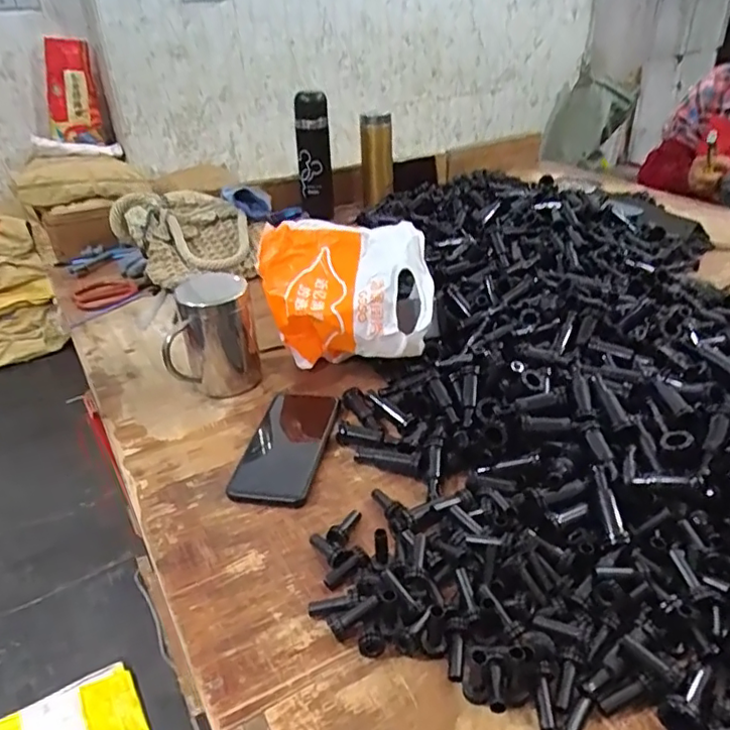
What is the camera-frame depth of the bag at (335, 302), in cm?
68.6
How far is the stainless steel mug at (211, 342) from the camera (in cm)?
67.7
